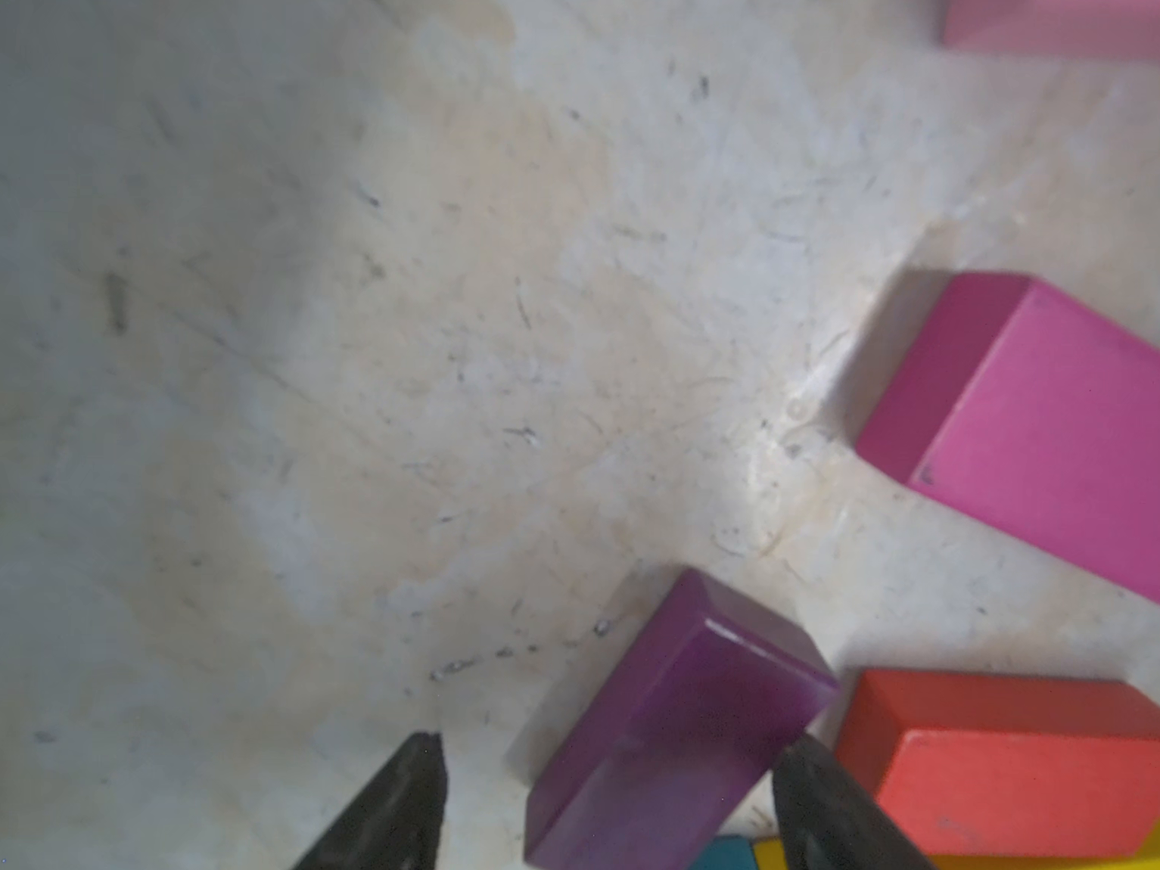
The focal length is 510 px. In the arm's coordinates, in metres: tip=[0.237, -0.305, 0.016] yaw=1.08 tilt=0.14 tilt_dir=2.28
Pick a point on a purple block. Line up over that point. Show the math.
Purple block: at (676, 735)
Where the gripper would land: (591, 743)
Error right in the image ≈ 0.013 m
Error up in the image ≈ 0.012 m
Image right, in the arm's axes = (cos(yaw), sin(yaw)) = (cos(1.08), sin(1.08)) = (0.471, 0.882)
Image up, in the arm's axes = (-sin(yaw), cos(yaw)) = (-0.882, 0.471)
Move = error right × image right + error up × image up = 0.013 × (0.471, 0.882) + 0.012 × (-0.882, 0.471) = (-0.004, 0.017) m
Target = tip + move = (0.237, -0.305) + (-0.004, 0.017) = (0.233, -0.288) m
Length of the move = √((-0.004)² + 0.017²) = 0.017 m
Lined up to begin with (within 0.02 m)? 0.017 < 0.02, so yes
